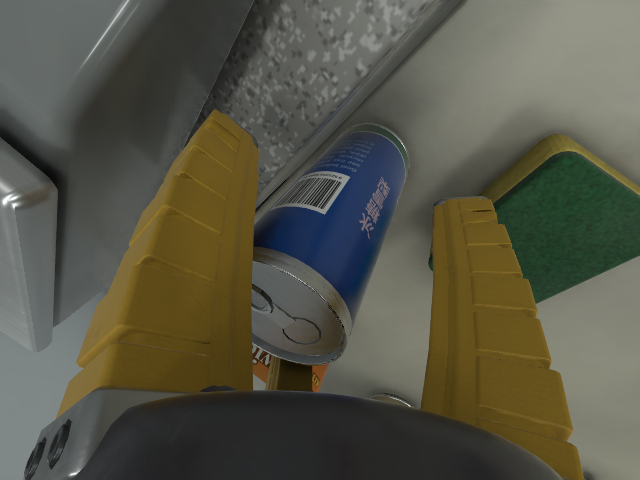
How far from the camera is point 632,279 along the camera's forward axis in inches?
6.96

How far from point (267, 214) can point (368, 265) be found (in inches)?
1.65

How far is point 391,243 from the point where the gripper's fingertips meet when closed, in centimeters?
10.6

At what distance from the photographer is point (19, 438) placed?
30.2 cm

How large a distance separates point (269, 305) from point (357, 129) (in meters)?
0.120

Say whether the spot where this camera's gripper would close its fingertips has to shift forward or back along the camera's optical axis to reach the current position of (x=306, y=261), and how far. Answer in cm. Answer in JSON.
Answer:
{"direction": "back", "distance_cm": 5.0}

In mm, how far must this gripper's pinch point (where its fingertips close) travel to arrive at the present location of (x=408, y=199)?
90

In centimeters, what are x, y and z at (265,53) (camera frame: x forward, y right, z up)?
(13.0, -2.4, 8.3)

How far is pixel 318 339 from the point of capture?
100 mm

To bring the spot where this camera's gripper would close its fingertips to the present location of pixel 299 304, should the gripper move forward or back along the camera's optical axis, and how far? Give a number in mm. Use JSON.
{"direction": "back", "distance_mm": 43}

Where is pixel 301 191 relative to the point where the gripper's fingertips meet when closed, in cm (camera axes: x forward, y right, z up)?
(-2.1, -1.1, 1.6)

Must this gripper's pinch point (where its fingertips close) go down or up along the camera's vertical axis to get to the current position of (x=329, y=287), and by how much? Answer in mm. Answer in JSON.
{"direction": "down", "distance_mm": 17}

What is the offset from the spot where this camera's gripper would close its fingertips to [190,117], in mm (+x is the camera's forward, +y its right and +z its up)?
(1, -64, 54)

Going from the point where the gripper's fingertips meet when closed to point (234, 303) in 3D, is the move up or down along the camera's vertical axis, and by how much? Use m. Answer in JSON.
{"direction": "down", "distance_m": 0.017}

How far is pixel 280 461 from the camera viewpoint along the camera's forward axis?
26 mm

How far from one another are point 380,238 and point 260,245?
5.5 cm

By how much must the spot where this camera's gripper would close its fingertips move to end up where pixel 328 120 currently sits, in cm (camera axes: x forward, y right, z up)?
(1.6, 0.1, 5.9)

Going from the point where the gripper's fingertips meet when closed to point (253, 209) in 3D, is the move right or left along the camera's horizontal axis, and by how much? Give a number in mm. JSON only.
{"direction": "left", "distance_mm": 24}

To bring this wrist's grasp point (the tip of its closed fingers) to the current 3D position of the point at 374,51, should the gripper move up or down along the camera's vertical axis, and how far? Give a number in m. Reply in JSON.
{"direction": "up", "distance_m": 0.070}

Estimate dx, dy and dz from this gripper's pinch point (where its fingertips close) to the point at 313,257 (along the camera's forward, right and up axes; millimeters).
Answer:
(-48, -6, -9)
